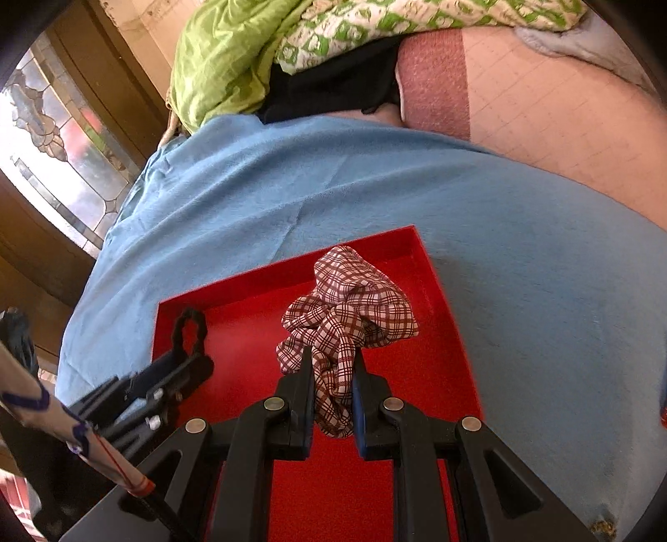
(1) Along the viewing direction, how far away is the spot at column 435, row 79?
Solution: Approx. 23.1 centimetres
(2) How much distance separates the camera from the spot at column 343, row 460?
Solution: Approx. 14.3 centimetres
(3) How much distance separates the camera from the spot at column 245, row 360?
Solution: Approx. 19.4 centimetres
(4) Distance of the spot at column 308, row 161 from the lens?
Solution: Approx. 29.1 centimetres
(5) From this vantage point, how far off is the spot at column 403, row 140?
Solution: Approx. 27.5 centimetres
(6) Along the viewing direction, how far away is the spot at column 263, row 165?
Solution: Approx. 28.9 centimetres
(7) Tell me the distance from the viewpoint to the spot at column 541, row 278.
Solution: Approx. 16.2 centimetres
